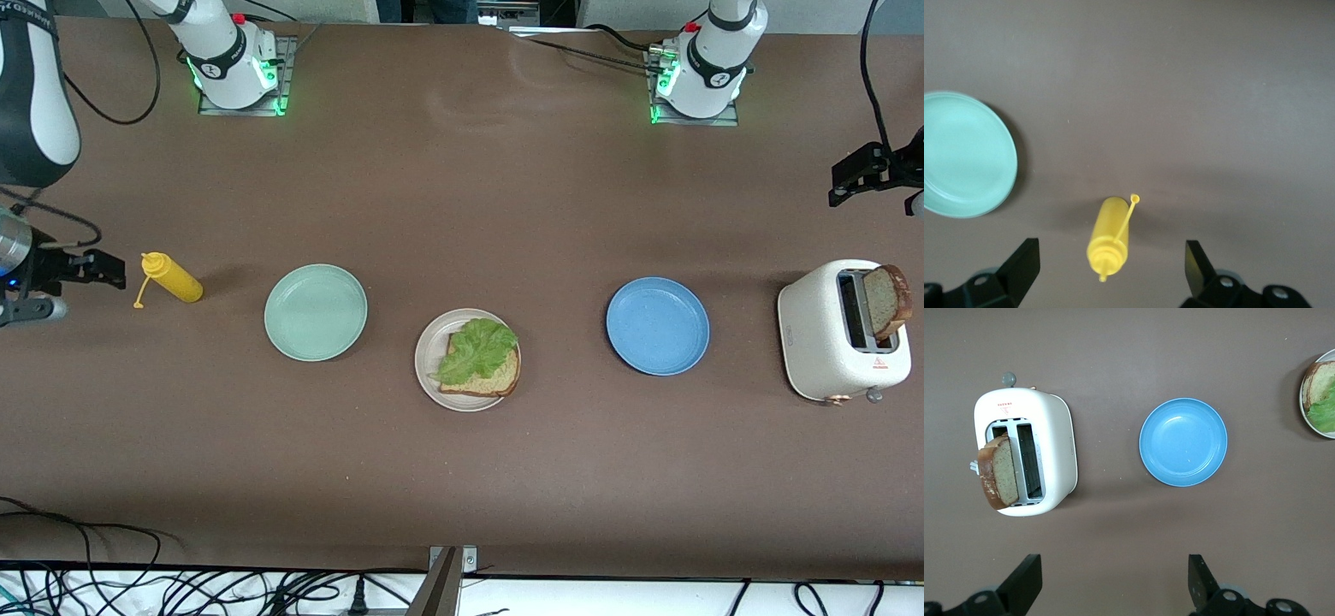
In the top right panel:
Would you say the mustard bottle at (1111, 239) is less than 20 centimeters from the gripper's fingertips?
yes

